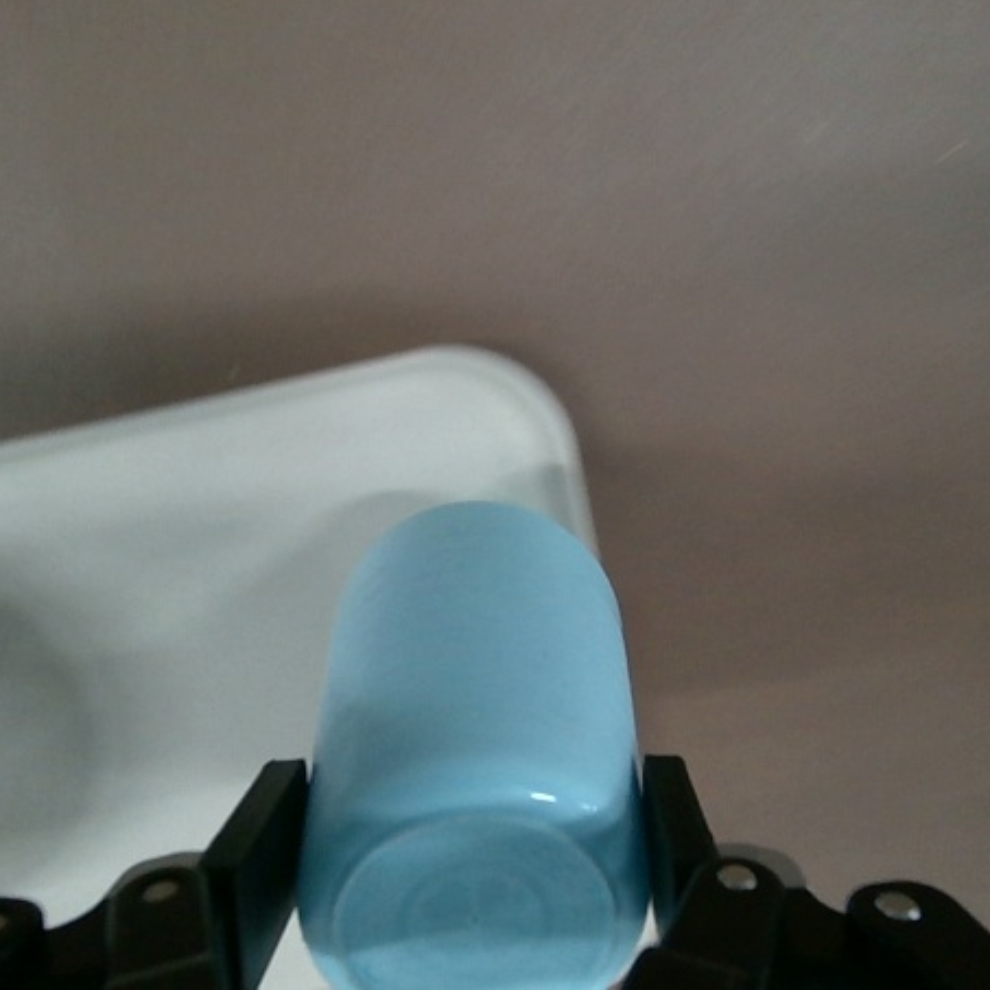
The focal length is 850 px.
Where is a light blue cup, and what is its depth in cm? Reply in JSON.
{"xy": [475, 859], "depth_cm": 12.3}
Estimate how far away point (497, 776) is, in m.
0.123
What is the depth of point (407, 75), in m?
0.209
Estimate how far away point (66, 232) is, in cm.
21.1
